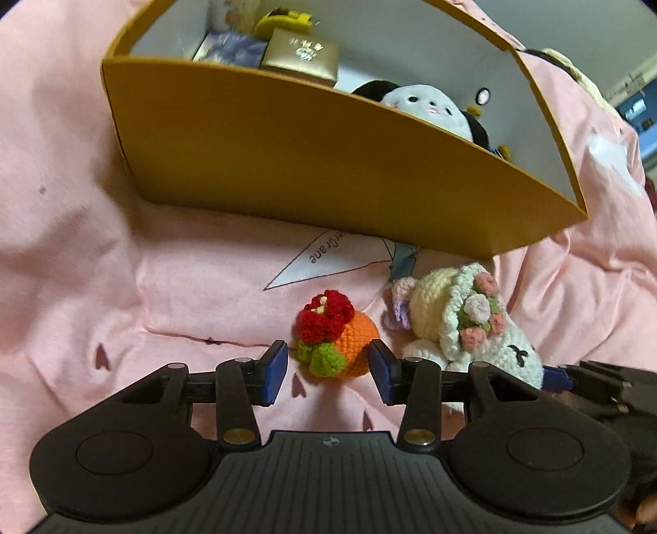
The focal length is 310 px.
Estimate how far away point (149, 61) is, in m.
0.073
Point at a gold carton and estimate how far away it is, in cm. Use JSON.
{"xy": [306, 58], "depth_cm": 19.5}
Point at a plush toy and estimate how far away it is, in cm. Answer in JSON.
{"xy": [334, 334], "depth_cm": 15.3}
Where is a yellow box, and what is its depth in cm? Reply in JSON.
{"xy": [251, 141], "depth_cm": 12.2}
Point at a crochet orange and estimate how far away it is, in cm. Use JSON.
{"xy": [352, 344], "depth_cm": 15.5}
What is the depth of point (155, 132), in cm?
11.0
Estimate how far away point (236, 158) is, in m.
0.134
